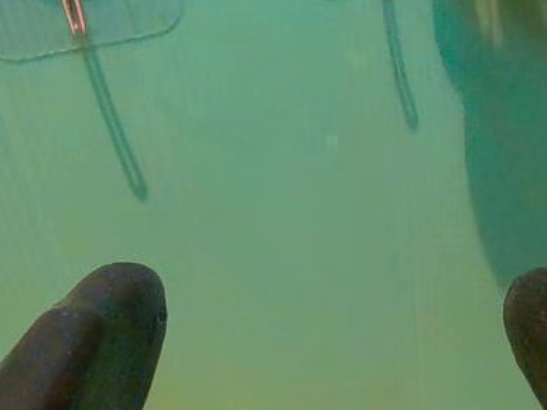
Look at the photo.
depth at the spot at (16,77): 0.159 meters
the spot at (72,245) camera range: 0.179 meters
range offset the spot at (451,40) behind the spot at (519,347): 0.101 meters
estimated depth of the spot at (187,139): 0.179 meters
